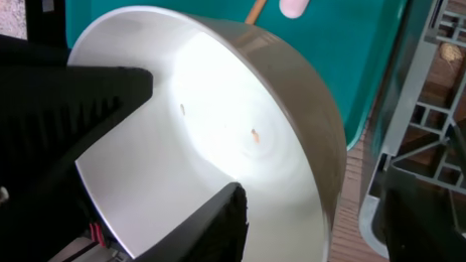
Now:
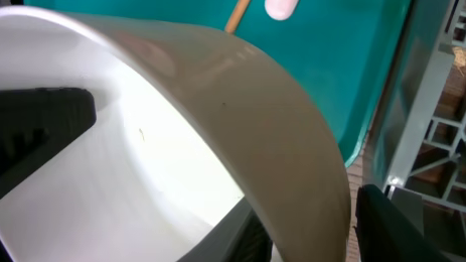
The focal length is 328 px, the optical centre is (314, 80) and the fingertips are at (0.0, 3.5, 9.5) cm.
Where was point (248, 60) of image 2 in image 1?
[275, 43]
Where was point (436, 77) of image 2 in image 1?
[421, 63]
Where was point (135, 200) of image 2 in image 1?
[177, 160]
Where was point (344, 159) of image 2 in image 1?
[347, 142]
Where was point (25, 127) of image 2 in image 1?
[109, 94]
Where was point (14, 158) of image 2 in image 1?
[100, 118]
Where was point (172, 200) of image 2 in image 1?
[207, 158]
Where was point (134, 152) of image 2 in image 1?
[177, 119]
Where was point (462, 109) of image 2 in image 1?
[451, 98]
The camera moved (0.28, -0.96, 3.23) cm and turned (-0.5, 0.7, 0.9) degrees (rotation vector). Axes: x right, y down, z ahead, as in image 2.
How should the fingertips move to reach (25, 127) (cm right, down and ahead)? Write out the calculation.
In image 1: (109, 94)
Lens distortion: small
Without the rotation = (109, 94) rotated by (0.5, -0.7, -0.9) degrees = (104, 95)
Parallax in x = 104 − 25 = 79 px
Pixels from centre = 104 − 314 = -210 px
Depth = (focal length × move right − pixels from centre × move ahead) ÷ parallax = (328 × 0.28 − (-210) × 3.23) ÷ 79 = (91.84 − (-678.3)) ÷ 79 = 770.14 ÷ 79 = 9.7 cm
Right of the camera = (x − centre x) × depth ÷ focal length = (25 − 314) × 9.7 ÷ 328 = -8.5 cm
Down from the camera = (y − centre y) × depth ÷ focal length = (127 − 80) × 9.7 ÷ 328 = 1.4 cm
From the fingertips = (right, down, depth) − fingertips = (-8.5, 1.4, 9.7) − (0.0, 3.5, 9.5) = (-8.5, -2.1, 0.2) cm
Between the fingers? no
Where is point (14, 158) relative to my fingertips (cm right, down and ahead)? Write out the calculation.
In image 1: (100, 118)
Lens distortion: small
Without the rotation = (100, 118) rotated by (0.5, -0.7, -0.9) degrees = (95, 119)
Parallax in x = 95 − 14 = 81 px
Pixels from centre = 95 − 314 = -219 px
Depth = (focal length × move right − pixels from centre × move ahead) ÷ parallax = (328 × 0.28 − (-219) × 3.23) ÷ 81 = (91.84 − (-707.37)) ÷ 81 = 799.21 ÷ 81 = 9.9 cm
Right of the camera = (x − centre x) × depth ÷ focal length = (14 − 314) × 9.9 ÷ 328 = -9.1 cm
Down from the camera = (y − centre y) × depth ÷ focal length = (158 − 80) × 9.9 ÷ 328 = 2.4 cm
From the fingertips = (right, down, depth) − fingertips = (-9.1, 2.4, 9.9) − (0.0, 3.5, 9.5) = (-9.1, -1.1, 0.4) cm
Between the fingers? no
